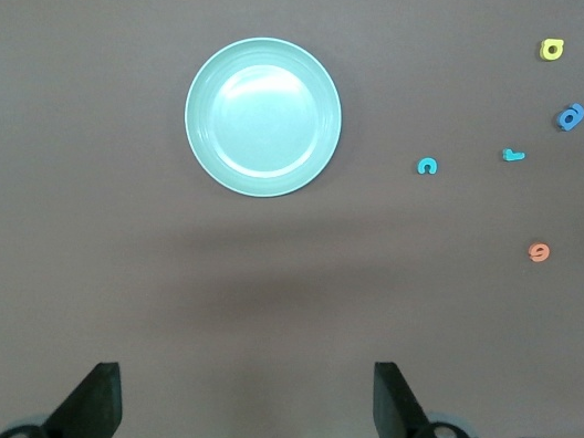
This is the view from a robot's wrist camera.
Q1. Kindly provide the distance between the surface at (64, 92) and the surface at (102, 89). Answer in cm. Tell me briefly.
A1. The distance is about 5.0 cm.

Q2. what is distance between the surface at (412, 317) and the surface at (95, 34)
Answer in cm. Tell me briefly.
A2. Straight line: 57.6 cm.

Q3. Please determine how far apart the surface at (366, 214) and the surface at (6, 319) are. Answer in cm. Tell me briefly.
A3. 54.4 cm or so.

